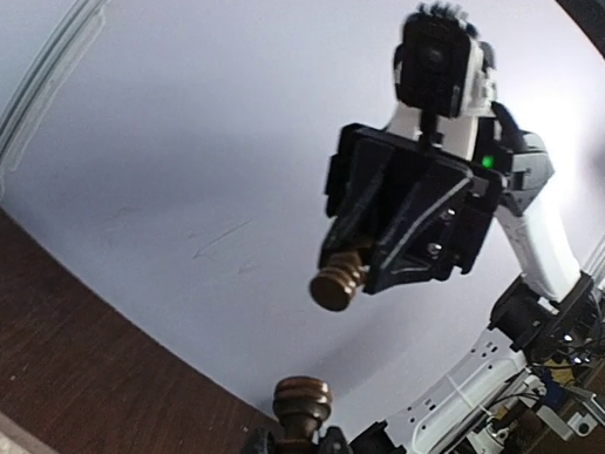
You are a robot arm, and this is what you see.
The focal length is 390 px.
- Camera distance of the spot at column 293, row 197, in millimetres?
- About 616 millimetres from the camera.
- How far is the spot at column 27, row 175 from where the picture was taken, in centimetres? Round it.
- Approximately 58 centimetres.
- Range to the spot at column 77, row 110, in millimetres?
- It's 569 millimetres away.
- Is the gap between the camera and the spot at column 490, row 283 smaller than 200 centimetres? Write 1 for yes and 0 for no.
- 1
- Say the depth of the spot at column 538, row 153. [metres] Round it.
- About 0.28 metres from the camera.
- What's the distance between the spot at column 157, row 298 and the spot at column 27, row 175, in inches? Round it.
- About 13 inches, straight-line.
